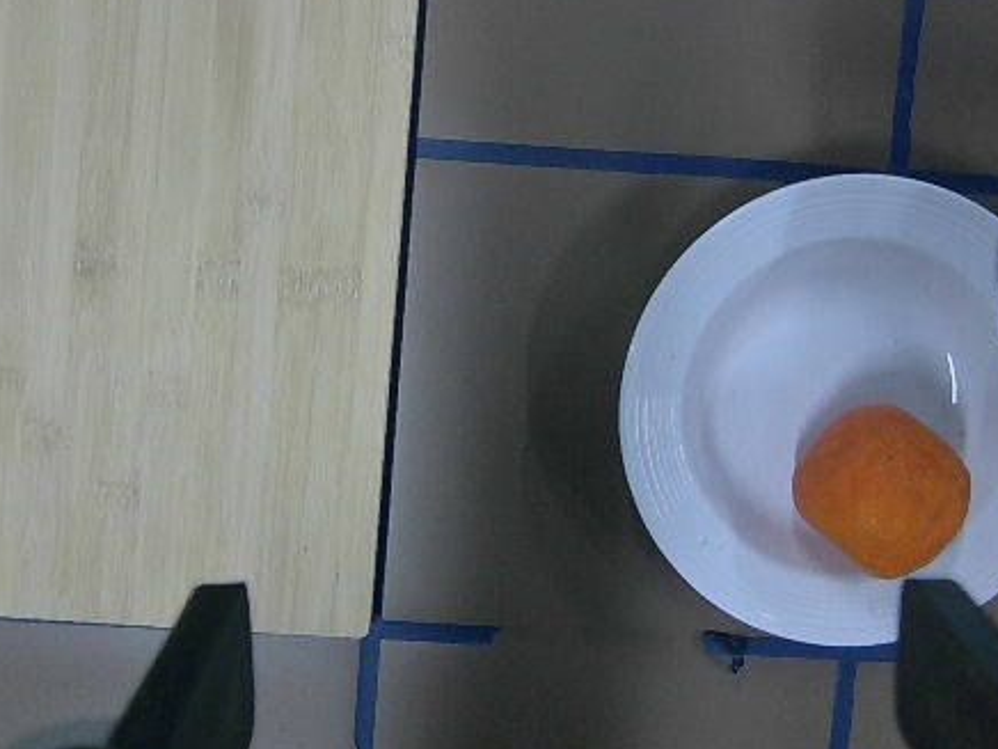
To center on the plate at column 845, row 292, the arm must translate right.
Lining my fingers up with the orange takes a sideways move of 15.8 centimeters to the right.
The orange lies ahead of the gripper tips, along the gripper axis, by 29.5 centimeters.
